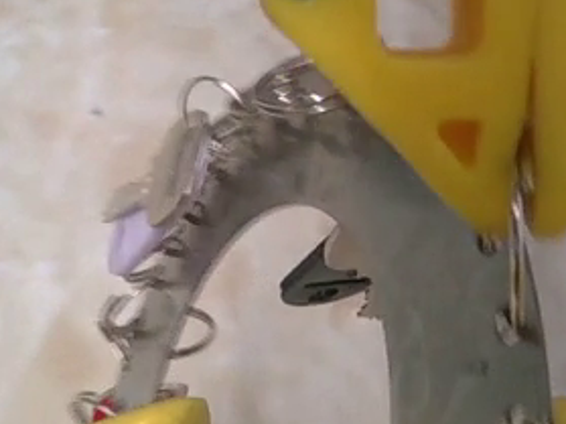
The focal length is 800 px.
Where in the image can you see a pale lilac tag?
[136, 230]

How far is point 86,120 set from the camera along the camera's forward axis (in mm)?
338

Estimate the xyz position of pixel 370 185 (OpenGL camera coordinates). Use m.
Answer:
(0.013, 0.004, -0.119)

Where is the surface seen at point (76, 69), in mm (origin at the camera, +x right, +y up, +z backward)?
(-88, 61, -349)

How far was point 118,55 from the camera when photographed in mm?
359

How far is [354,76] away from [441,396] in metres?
0.04

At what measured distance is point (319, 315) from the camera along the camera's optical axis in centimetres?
32.6

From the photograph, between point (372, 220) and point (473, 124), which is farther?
point (372, 220)

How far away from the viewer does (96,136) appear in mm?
335

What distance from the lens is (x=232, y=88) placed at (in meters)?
0.37

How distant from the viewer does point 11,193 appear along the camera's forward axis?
31.2 centimetres

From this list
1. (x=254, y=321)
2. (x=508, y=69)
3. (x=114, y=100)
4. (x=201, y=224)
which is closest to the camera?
(x=508, y=69)

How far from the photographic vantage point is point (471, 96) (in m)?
0.07

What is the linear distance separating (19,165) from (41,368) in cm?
8.1

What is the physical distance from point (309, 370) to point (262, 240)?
0.06m

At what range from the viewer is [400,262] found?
10.8 centimetres

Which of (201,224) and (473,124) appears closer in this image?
(473,124)
